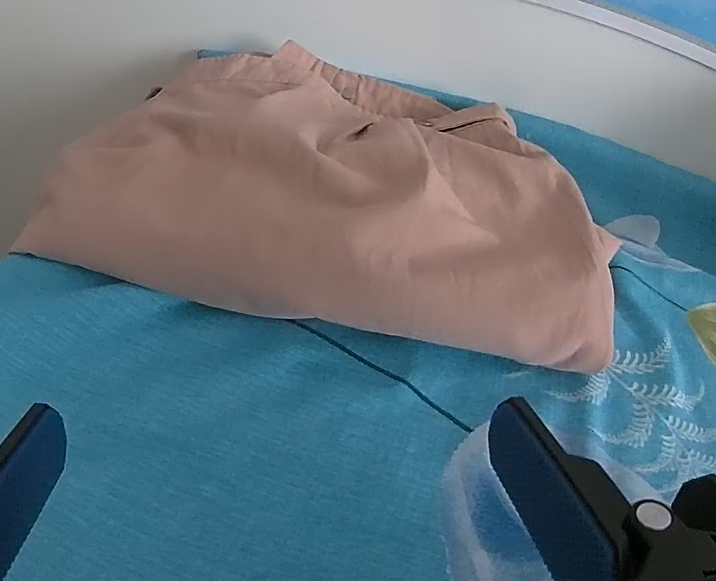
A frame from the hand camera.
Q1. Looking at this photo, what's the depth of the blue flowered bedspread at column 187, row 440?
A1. 19.2 cm

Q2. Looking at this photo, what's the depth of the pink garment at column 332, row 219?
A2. 23.4 cm

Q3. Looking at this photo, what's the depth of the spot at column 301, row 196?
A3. 24.8 cm

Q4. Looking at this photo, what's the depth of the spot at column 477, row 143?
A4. 31.1 cm

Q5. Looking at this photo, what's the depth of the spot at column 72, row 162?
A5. 28.9 cm

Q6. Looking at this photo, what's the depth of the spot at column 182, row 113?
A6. 30.7 cm

